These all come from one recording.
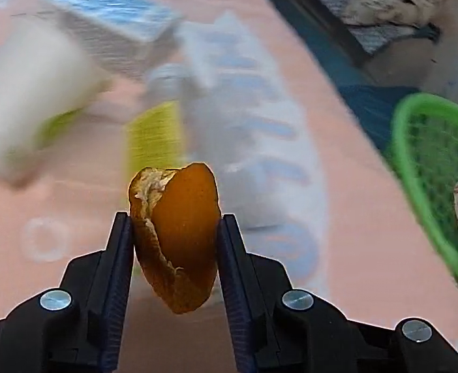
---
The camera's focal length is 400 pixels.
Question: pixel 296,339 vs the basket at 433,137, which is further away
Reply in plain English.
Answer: The more distant is the basket at 433,137.

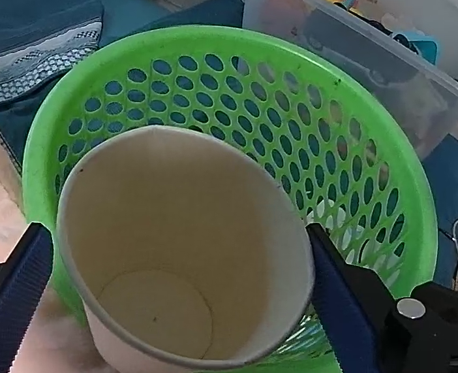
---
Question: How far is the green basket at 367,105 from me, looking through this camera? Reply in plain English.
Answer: Around 30.6 centimetres.

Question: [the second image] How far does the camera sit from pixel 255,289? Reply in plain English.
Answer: 13.4 centimetres.

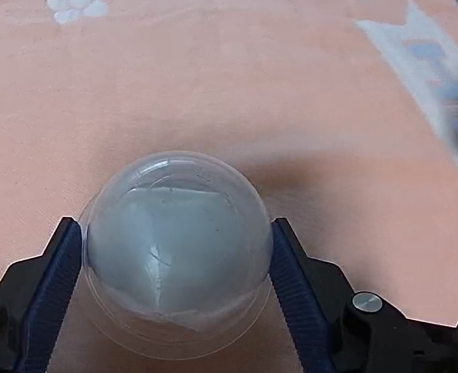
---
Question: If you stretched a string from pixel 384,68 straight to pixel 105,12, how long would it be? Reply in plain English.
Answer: I'd say 17.3 centimetres.

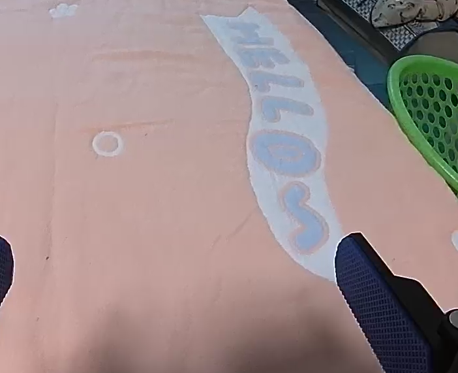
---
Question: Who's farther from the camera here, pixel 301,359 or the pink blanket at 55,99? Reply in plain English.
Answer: The pink blanket at 55,99 sits farther back.

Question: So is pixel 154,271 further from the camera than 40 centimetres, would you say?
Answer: nope

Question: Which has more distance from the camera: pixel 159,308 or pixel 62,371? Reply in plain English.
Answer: That would be pixel 159,308.

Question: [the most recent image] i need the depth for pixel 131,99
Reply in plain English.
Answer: The camera is 34.8 centimetres from pixel 131,99.

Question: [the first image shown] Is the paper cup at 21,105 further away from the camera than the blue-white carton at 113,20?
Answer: nope

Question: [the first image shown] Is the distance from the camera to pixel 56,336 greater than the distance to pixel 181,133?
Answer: nope

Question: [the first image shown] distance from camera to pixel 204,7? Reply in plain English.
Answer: 41.8 centimetres from the camera.

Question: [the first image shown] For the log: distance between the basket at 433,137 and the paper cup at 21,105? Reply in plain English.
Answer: I get 46.9 centimetres.

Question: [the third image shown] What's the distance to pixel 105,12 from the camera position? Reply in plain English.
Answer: 20.8 centimetres, roughly.

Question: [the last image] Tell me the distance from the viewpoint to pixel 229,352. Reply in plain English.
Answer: 21.3 centimetres or so.

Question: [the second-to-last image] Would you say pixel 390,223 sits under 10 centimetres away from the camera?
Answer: nope

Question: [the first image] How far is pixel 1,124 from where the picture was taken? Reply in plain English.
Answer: Roughly 17.9 centimetres from the viewpoint.

